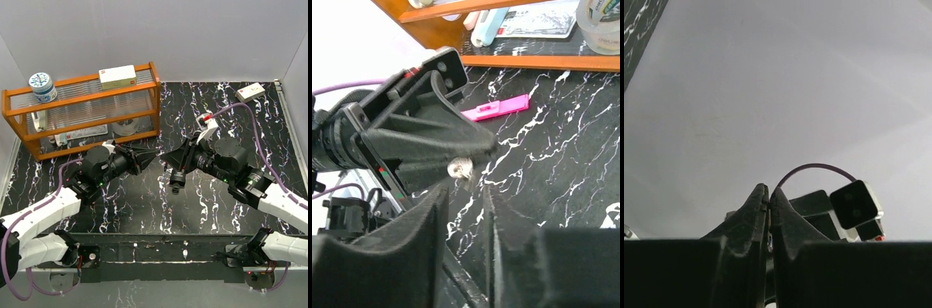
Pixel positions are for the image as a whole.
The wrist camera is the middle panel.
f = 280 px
Measured point to point, the small silver key at column 459, row 168 and the pink strip at column 495, row 107 are 34.7 cm apart.
The span of the small silver key at column 459, row 168 from edge to edge is 1.7 cm.
Of the two, the pink strip at column 495, row 107 and the small silver key at column 459, row 168, the one nearest the camera is the small silver key.
